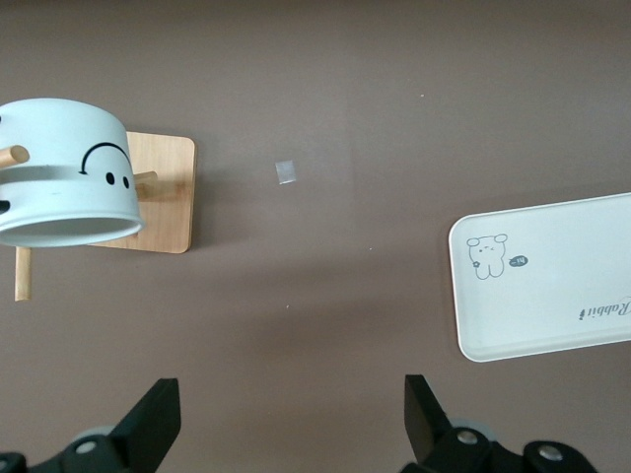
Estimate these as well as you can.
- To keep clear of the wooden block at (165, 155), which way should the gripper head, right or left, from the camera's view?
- Right.
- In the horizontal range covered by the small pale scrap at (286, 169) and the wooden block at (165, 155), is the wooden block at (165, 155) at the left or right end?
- Left.
